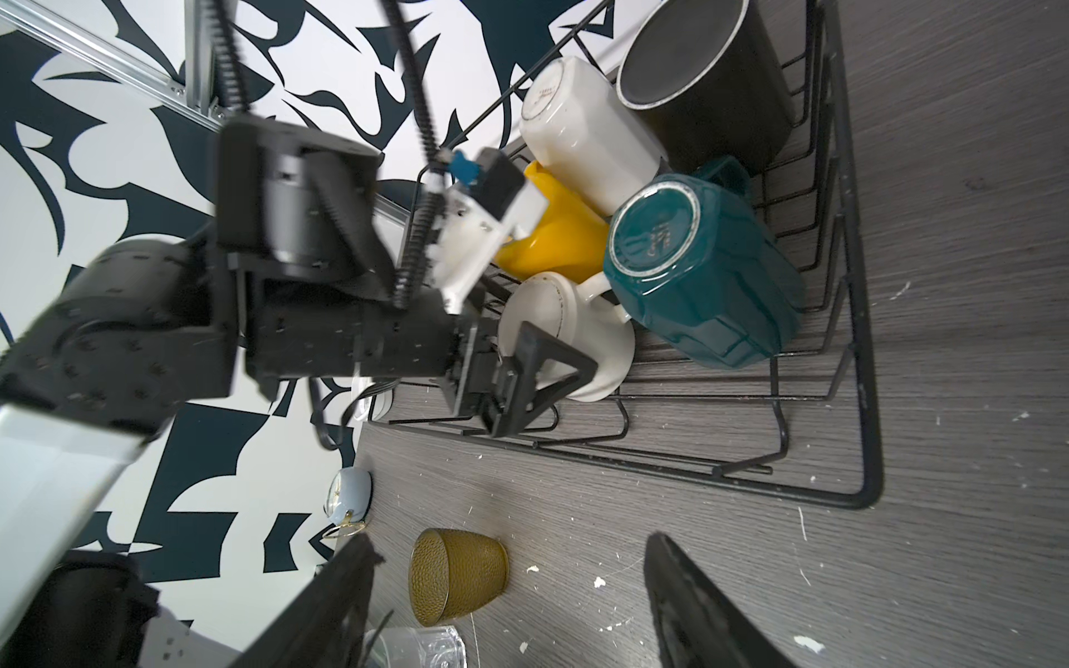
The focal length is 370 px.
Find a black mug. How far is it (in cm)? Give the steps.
Pixel: (703, 84)
Endpoints: (616, 87), (786, 87)
Apparent size = 786 - 616 = 170 px
True size ~ 10.5 cm
Distance = focal length * true size / apparent size = 370 * 10.5 / 170 = 22.9 cm
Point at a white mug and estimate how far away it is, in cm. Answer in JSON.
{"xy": [569, 309], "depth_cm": 25.8}
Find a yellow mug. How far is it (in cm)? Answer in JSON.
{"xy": [565, 244], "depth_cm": 29.3}
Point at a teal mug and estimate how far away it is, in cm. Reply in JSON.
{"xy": [703, 279], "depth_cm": 17.2}
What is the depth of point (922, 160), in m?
0.220
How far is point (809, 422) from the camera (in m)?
0.228
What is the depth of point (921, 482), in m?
0.189
